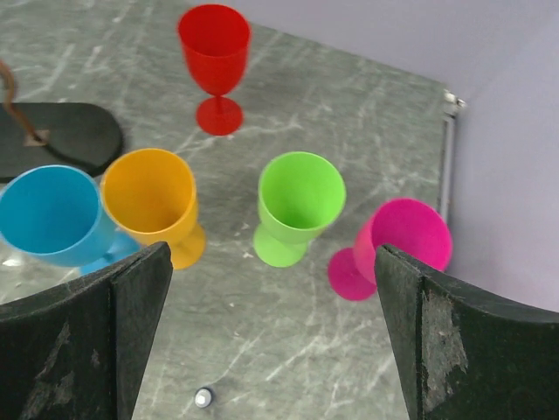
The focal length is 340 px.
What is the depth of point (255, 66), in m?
0.595
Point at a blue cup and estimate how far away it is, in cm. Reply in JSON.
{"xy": [55, 220], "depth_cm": 34.8}
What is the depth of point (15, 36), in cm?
55.0
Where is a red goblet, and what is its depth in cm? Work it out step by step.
Pixel: (214, 32)
Endpoints: (191, 74), (247, 62)
Size in the image = √((247 − 191)² + (74 − 62)²) = 57 px
Physical size ≈ 7.0 cm
Depth = focal length × physical size / size in the image = 340 × 7.0 / 57 = 41.8 cm
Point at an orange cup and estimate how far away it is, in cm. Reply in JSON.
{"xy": [148, 185], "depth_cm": 36.4}
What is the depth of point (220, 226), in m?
0.476
